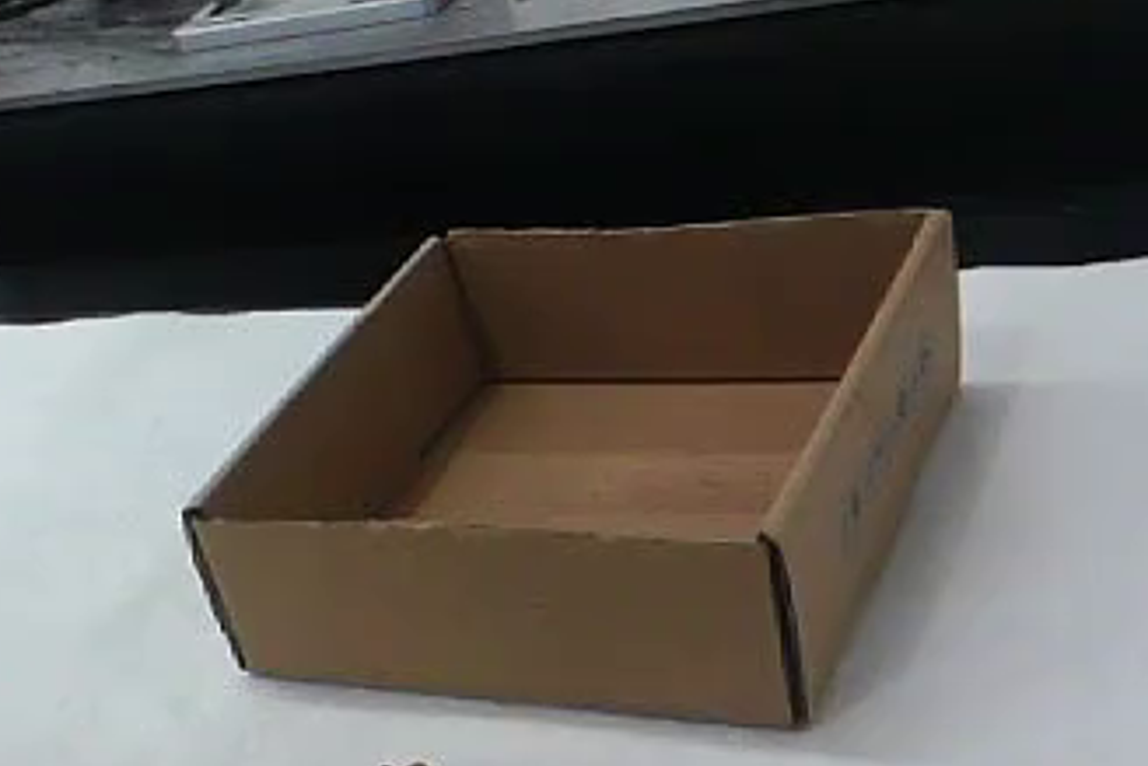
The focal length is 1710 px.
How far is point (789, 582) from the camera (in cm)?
35.6
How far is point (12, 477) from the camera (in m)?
0.58
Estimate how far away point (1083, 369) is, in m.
0.47
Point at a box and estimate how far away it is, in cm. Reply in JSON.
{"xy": [596, 466], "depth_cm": 48.9}
